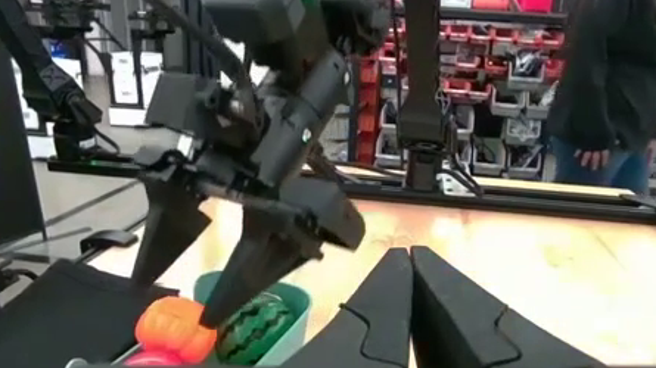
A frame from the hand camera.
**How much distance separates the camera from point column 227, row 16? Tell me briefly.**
28.4 cm or so.

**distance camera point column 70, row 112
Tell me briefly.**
Somewhere near 78.6 cm.

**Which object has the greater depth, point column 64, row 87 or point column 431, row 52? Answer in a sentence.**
The farther one is point column 64, row 87.

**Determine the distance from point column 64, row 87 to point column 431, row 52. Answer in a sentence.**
My estimate is 56.6 cm.

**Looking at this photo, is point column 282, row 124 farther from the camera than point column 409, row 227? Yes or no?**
no

